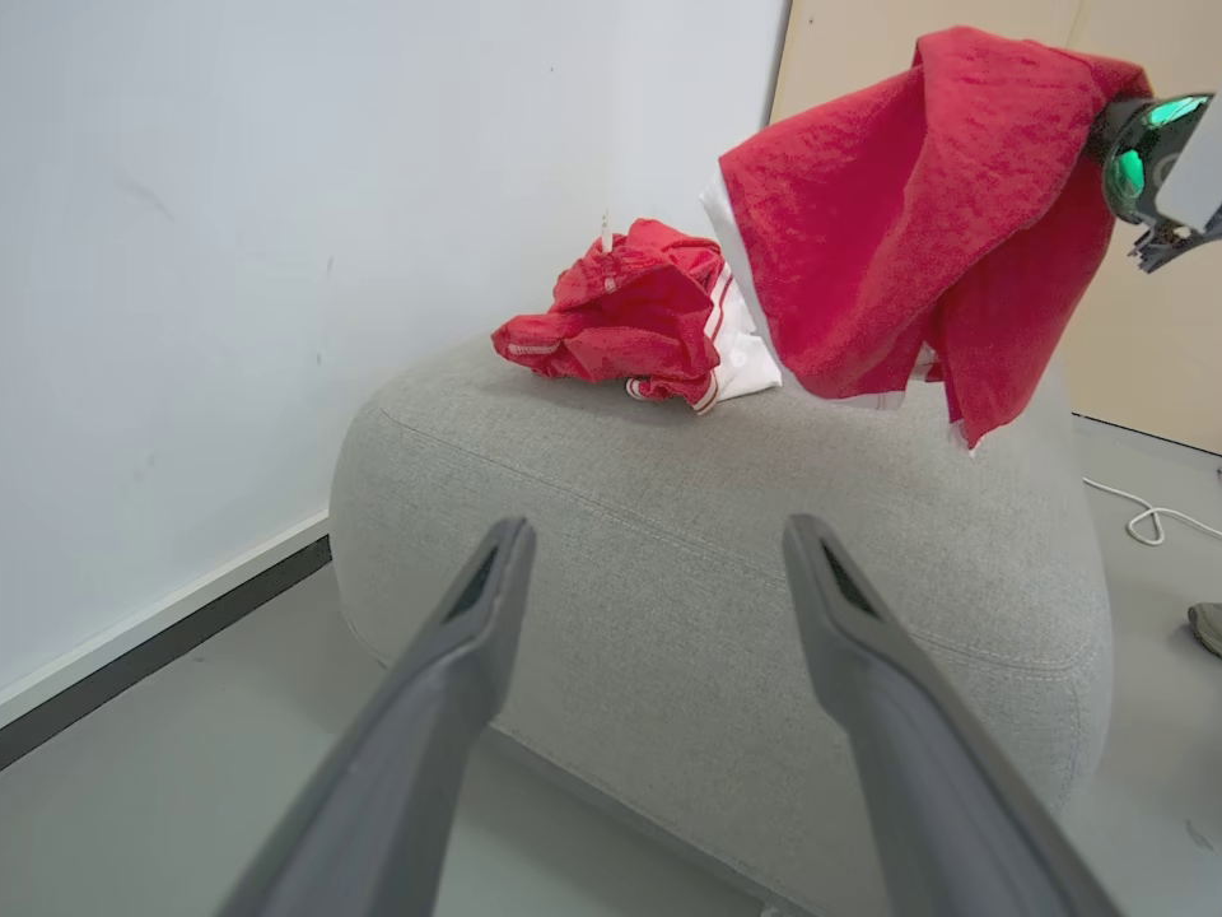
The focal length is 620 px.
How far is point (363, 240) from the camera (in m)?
0.649
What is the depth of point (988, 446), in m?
0.449
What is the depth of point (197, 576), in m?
0.614
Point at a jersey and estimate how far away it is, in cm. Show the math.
Position in the image: (630, 320)
Edge pixels: (627, 393), (668, 226)
Size in pixels = sqrt((668 - 627)^2 + (393 - 226)^2) = 172 px
Physical size ≈ 12.5 cm
Depth = focal length * physical size / size in pixels = 620 * 12.5 / 172 = 45.1 cm
